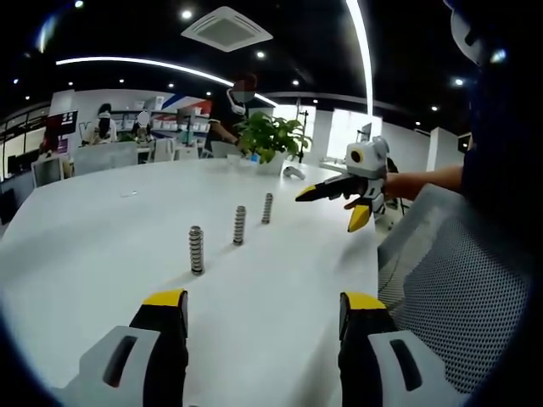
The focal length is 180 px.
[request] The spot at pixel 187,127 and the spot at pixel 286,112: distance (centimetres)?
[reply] Approximately 319.8 centimetres.
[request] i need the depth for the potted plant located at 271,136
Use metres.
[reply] Approximately 0.804 metres.
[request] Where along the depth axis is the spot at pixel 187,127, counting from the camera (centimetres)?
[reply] Approximately 357.0 centimetres.
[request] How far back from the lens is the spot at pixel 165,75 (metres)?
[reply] Approximately 3.325 metres.
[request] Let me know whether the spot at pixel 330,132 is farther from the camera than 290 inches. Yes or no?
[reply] No.
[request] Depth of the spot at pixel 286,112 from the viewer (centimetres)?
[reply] Approximately 517.1 centimetres.
